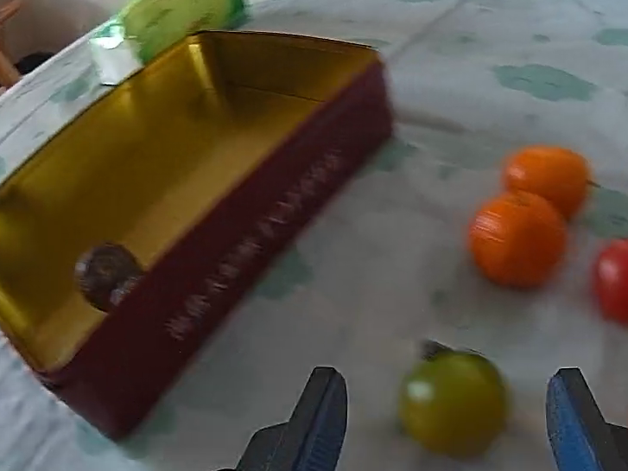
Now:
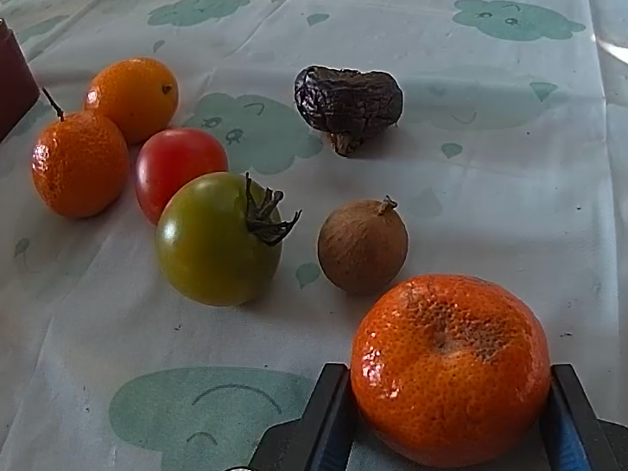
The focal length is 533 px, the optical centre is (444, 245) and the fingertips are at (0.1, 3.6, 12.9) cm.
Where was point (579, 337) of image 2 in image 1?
out of view
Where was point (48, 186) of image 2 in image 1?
[504, 260]
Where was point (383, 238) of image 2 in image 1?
out of view
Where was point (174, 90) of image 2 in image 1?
[593, 184]
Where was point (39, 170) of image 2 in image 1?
[485, 240]
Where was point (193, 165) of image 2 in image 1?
out of view
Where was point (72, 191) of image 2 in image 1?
[531, 270]
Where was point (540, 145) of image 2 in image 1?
out of view
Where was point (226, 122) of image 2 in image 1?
out of view
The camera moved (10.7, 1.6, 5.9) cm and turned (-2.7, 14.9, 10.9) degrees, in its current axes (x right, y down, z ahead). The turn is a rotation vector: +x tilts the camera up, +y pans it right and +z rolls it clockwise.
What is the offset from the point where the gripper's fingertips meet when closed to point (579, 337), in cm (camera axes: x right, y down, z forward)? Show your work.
Same point in image 1: out of view, so can't triangulate
Estimated depth ≈ 13.7 cm
Right of the camera = (x - centre x) × depth / focal length = (579 - 444) × 13.7 / 533 = 3.5 cm
Down from the camera = (y - centre y) × depth / focal length = (337 - 245) × 13.7 / 533 = 2.4 cm
Offset = (right, down, depth) - fingertips = (3.5, 2.4, 13.7) - (0.1, 3.6, 12.9) = (3.4, -1.2, 0.8) cm
Is that point where the fingertips would close? maybe
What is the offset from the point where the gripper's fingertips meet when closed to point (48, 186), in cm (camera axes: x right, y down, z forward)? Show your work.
Same point in image 1: (504, 260)
Lens distortion: too large to triangulate
Estimated depth ≈ 14.7 cm
Right of the camera ≈ -13.8 cm
Down from the camera ≈ -2.1 cm
Offset = (right, down, depth) - fingertips = (-13.8, -2.1, 14.7) - (0.1, 3.6, 12.9) = (-13.9, -5.7, 1.8) cm
Is that point where the fingertips would close? no
